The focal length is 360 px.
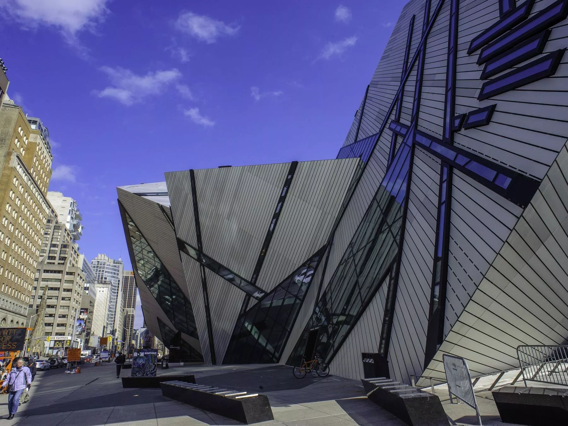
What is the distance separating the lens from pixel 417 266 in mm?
10143

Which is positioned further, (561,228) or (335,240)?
(335,240)

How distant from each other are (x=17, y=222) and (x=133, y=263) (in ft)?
148

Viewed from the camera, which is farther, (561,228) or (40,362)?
(40,362)

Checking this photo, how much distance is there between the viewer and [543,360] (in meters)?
7.41

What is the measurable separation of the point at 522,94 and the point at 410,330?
6228 millimetres

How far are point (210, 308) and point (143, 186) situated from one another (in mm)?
13760

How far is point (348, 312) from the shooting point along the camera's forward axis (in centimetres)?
1555

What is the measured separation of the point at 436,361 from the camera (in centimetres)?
826

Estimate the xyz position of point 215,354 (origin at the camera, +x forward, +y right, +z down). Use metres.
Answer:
(30.15, -5.70, 11.82)

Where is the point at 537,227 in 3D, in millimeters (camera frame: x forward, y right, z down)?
(7101, 4885, 283)

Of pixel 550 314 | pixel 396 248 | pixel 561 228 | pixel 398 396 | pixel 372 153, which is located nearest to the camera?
pixel 398 396

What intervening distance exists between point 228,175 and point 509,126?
67.1ft

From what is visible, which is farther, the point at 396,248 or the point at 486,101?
the point at 396,248

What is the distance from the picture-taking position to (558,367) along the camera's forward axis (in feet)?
22.5

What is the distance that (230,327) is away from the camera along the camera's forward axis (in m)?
27.5

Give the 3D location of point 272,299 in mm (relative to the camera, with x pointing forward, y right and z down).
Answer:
(24754, -816, 5905)

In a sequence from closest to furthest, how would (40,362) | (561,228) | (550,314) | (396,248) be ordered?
(561,228) < (550,314) < (396,248) < (40,362)

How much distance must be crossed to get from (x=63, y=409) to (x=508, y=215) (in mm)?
11452

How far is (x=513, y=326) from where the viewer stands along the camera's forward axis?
27.6 feet

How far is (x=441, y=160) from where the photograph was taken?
10.4 meters

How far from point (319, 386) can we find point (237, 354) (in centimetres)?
1768

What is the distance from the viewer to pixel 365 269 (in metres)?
14.8
